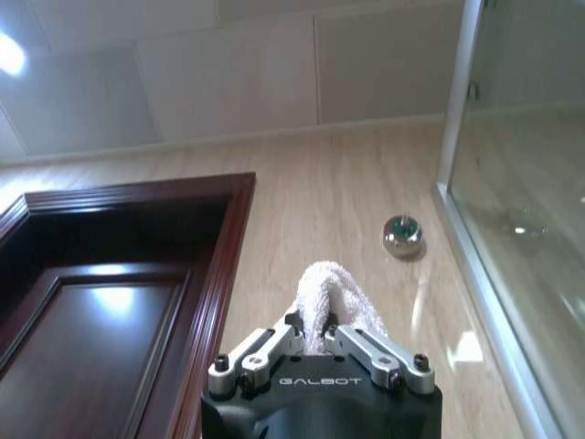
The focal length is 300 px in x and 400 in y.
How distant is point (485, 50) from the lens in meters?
0.59

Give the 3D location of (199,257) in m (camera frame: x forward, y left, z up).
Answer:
(0.922, 0.295, -0.076)

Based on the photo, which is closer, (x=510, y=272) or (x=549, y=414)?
(x=549, y=414)

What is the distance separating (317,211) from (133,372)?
54.4 centimetres

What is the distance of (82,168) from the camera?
116.0cm

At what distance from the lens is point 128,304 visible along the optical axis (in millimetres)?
847

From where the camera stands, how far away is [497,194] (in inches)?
23.91

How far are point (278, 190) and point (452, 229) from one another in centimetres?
47.5

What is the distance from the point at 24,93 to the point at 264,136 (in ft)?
2.95

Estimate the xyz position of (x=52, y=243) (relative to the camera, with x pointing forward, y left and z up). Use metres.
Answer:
(1.006, 0.822, -0.049)

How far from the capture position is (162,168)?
1.08 metres

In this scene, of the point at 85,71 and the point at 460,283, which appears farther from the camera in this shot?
the point at 85,71

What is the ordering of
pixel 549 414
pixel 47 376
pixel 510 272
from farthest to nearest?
pixel 47 376 > pixel 510 272 > pixel 549 414

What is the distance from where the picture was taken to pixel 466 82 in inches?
25.14

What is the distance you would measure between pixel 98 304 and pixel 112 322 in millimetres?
92

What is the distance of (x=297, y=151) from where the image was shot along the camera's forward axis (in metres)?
1.04

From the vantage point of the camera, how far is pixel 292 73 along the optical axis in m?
1.01
